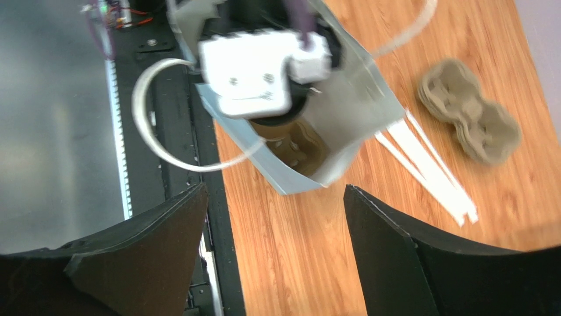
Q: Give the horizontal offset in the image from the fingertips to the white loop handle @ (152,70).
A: 21.9 centimeters to the left or so.
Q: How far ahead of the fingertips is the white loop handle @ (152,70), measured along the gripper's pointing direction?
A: Still 34.9 centimeters.
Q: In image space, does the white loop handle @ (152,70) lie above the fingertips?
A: Yes.
